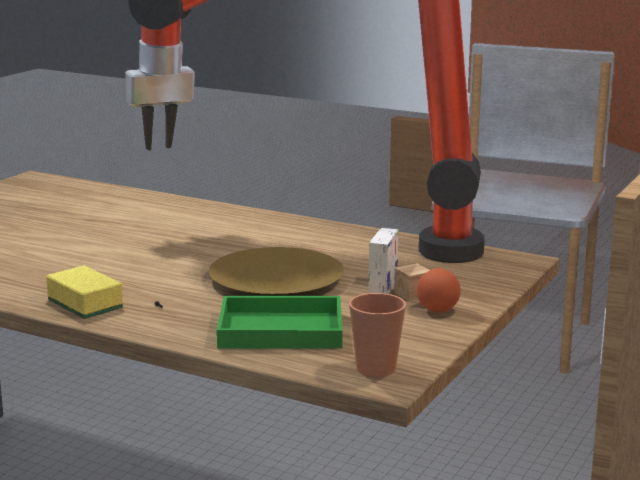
1. How long would a straight line from the tray at [280, 322] to the block at [408, 280] be? Answer in feet. Digits only.
0.7
2. Do you think the cup at [376, 332] or the point at [384, 265] is closer to the camera?
cup at [376, 332]
3. Estimate the distance from the camera to the ball at [438, 290]. Answer in feet. Digits only.
5.7
